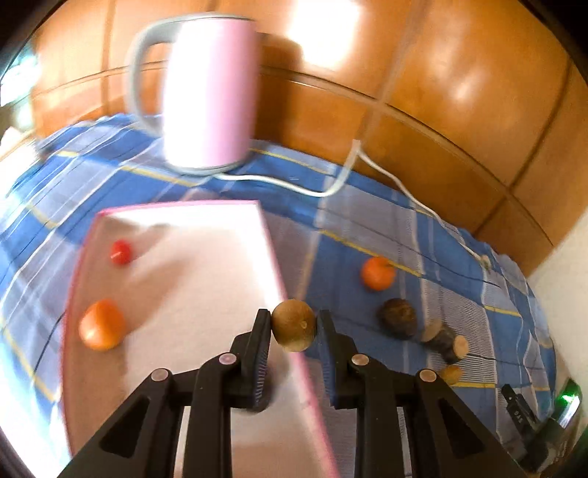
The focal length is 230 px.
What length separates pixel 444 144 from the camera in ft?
1.135

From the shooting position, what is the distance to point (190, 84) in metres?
0.201

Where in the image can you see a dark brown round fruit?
[398, 317]

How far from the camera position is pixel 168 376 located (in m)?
0.061

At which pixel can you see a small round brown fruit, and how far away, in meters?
(294, 325), 0.109 meters

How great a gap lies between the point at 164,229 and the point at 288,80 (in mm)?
358

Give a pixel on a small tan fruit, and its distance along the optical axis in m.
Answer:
(451, 374), 0.186 m

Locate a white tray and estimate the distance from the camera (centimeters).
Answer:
(205, 265), 21.2 centimeters

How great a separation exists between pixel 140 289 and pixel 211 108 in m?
0.234

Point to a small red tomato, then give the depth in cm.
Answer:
(121, 252), 17.3 cm

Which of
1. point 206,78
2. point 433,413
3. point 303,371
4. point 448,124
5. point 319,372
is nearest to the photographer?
point 433,413

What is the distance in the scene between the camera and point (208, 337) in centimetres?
16.9

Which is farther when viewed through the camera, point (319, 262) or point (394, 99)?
point (394, 99)

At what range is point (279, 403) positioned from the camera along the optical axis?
148 millimetres

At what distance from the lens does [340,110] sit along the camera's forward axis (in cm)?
36.5

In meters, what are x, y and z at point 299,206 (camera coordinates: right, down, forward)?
(0.010, -0.070, 0.309)

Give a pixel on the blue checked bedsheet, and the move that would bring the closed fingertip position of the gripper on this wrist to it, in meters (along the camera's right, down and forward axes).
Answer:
(330, 228), offset (0.051, -0.072, 0.169)

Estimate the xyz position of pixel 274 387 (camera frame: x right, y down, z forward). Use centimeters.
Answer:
(-1.4, 10.2, 15.6)

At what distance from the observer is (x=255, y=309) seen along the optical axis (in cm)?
19.7

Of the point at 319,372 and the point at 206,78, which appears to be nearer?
the point at 319,372

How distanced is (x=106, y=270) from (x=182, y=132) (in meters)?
0.202

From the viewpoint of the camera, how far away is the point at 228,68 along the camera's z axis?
7.89 inches

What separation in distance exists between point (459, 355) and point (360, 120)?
0.429m
